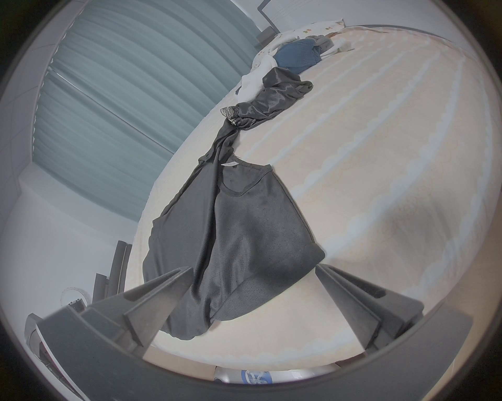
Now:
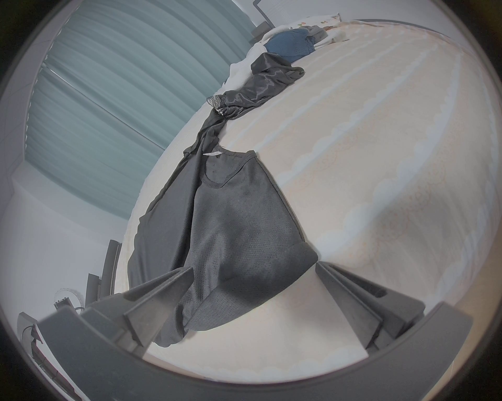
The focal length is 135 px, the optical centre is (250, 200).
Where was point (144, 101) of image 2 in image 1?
[153, 105]
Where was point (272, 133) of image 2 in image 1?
[285, 147]
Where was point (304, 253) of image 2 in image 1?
[314, 251]
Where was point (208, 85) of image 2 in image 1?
[216, 91]
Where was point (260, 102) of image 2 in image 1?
[272, 115]
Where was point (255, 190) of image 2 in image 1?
[272, 200]
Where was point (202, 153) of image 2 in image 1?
[219, 163]
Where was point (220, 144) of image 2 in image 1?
[235, 154]
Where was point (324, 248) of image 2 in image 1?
[330, 247]
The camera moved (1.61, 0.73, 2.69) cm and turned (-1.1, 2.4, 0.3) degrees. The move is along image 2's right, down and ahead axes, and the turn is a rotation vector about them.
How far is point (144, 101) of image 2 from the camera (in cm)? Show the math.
In image 1: (153, 105)
Lens distortion: too large to triangulate
Depth ≈ 97.5 cm
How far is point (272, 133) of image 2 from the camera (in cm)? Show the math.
In image 1: (285, 147)
Lens distortion: too large to triangulate
Depth ≈ 17.9 cm
